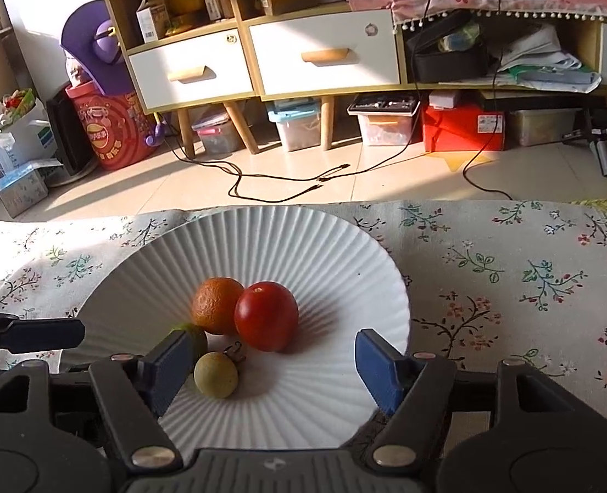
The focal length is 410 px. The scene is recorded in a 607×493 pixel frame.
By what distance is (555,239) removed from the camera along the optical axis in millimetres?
265

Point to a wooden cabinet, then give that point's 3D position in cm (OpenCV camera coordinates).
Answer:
(321, 56), at (4.9, -46.9, 93.9)

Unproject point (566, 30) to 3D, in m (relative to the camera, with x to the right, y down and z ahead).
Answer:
(0.719, -0.570, 0.814)

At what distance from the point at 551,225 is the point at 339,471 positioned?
29.4 centimetres

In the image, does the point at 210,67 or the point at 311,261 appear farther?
the point at 210,67

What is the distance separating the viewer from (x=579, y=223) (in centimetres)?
27.0

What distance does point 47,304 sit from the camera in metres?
0.319

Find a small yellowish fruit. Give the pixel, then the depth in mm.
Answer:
[217, 375], 214 mm

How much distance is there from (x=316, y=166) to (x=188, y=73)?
1.456ft

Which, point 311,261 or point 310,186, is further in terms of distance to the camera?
point 310,186

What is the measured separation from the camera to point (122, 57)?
43.83 inches

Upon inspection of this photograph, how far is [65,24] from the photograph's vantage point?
0.996 meters

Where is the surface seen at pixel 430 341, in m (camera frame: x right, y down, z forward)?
(0.076, 0.056, 0.229)

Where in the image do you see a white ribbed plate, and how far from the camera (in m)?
(332,254), 0.261 m

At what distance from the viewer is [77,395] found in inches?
2.98

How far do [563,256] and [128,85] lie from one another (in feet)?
4.310

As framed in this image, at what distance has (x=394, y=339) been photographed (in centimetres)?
19.3

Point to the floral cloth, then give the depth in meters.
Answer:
(524, 281), 0.247 meters

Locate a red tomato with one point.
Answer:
(267, 315)

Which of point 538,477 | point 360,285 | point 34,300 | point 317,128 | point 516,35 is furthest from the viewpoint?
point 317,128

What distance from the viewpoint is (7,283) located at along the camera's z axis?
347 mm

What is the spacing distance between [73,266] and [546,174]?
101.5cm
